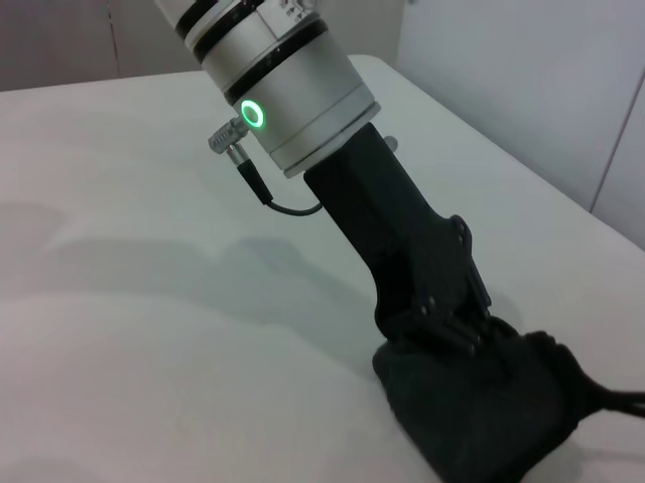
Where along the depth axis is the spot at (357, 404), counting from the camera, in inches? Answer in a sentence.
Relative to the camera, the spot at (357, 404) sits at a depth of 14.3 in.
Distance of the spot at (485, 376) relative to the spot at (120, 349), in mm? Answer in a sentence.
The segment joining the spot at (120, 349) and the spot at (485, 376) has a length of 223 mm.
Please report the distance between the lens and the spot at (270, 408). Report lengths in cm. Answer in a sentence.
The range from the camera to the spot at (270, 408) is 35.8 cm.
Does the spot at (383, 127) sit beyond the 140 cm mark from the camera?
No.
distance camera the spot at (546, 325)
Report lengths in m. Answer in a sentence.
The range from the camera to the spot at (546, 325) is 0.430 m.
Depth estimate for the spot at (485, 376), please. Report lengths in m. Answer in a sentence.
The distance between the lens and the spot at (485, 376) is 0.311 m.
